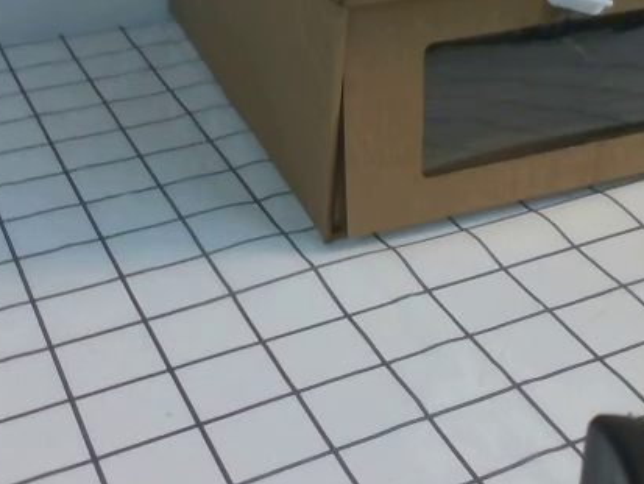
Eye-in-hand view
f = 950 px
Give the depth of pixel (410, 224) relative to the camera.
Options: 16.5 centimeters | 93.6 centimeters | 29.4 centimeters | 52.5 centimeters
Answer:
52.5 centimeters
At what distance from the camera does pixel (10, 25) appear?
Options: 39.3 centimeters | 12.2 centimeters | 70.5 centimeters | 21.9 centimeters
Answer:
70.5 centimeters
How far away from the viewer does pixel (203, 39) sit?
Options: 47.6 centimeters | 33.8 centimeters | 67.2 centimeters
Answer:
67.2 centimeters
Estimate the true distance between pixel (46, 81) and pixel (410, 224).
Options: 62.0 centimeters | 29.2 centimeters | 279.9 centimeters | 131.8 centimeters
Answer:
29.2 centimeters
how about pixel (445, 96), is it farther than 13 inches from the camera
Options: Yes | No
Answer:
Yes
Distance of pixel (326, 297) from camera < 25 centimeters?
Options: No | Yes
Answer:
No
